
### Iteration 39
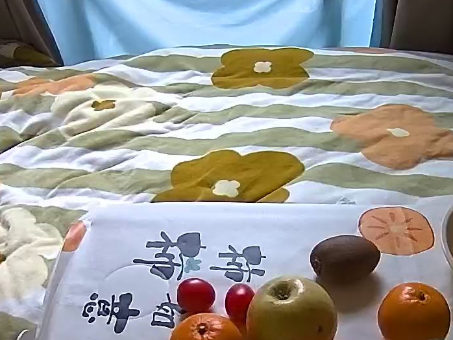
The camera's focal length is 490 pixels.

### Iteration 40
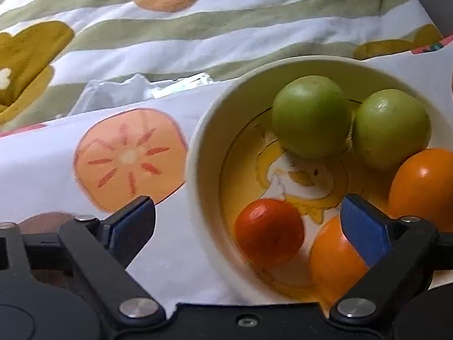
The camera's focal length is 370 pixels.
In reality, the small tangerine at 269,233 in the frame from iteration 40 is 39 mm wide.
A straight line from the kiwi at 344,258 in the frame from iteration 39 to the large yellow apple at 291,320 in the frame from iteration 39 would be 109 mm long.
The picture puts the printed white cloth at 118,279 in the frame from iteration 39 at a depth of 464 mm.
